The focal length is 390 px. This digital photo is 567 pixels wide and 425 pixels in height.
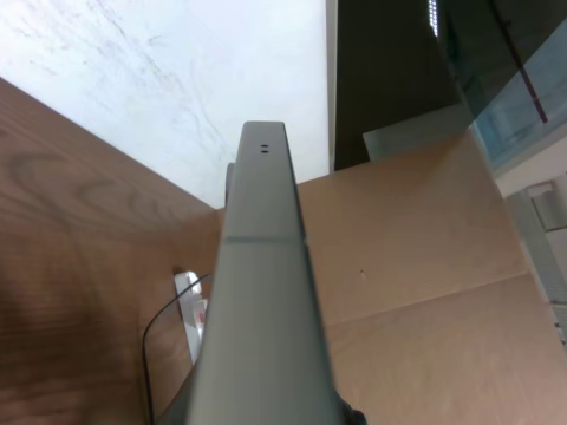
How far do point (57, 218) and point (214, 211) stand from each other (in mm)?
727

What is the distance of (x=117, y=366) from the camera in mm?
451

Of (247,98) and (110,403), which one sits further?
(247,98)

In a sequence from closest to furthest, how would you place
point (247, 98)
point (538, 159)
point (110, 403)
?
1. point (110, 403)
2. point (247, 98)
3. point (538, 159)

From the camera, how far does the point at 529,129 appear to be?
2869 mm

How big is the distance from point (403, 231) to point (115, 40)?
86.0 centimetres

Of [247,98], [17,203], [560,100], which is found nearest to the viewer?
[17,203]

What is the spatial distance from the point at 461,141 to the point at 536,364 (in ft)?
1.955

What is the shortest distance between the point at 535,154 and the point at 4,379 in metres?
2.537

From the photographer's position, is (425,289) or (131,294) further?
(425,289)

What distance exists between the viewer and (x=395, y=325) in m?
1.021

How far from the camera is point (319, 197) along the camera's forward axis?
3.614 ft

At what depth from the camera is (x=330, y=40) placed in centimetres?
51.2

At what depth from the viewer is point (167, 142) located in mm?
653

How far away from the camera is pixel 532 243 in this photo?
2.982 m

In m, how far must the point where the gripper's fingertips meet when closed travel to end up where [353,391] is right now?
1.026

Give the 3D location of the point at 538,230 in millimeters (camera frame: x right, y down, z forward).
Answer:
(1944, 141, 2987)

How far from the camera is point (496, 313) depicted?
39.03 inches

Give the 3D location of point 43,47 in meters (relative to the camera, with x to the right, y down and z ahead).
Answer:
(-0.243, -0.166, 0.375)

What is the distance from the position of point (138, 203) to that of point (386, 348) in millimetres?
737

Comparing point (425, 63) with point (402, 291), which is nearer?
point (425, 63)

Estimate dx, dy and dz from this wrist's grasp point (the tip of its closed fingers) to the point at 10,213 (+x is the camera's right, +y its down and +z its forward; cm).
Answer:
(-25.5, -3.3, 25.7)

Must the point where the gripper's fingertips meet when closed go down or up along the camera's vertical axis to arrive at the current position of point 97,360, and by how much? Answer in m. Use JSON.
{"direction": "down", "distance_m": 0.131}

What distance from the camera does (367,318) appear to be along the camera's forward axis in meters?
1.033

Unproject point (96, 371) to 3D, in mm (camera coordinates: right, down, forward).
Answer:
(-205, 174, 409)

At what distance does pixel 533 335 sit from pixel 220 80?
97.1 centimetres

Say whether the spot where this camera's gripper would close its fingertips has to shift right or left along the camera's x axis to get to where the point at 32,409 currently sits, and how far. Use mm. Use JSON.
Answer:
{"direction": "left", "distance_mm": 209}
